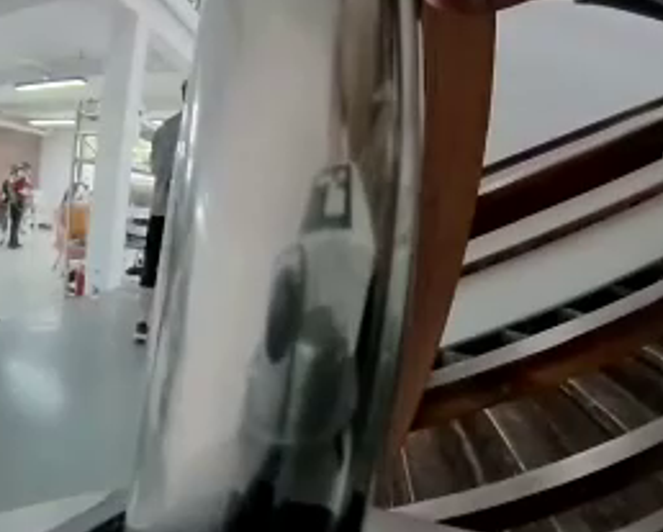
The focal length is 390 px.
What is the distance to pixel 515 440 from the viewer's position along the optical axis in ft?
3.618

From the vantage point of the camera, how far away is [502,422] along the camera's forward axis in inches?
47.42

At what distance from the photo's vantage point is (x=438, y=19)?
0.347 metres

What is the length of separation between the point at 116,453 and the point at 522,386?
121.4 centimetres

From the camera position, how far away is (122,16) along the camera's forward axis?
8.637ft

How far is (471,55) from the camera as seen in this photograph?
0.353m

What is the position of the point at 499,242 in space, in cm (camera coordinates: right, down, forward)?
(80.3, -11.5, 193.8)

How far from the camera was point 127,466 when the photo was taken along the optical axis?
1.026 m

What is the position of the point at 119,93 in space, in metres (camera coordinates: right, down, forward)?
(-1.629, -1.485, 2.758)

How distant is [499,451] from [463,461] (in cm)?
13.9

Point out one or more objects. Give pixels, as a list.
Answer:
- chrome wand [291, 152]

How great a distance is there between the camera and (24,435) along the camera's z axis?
96.3 cm

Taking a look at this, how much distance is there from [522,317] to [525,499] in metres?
1.443

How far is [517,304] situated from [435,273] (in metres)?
1.653

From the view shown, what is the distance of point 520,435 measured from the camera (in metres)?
1.129
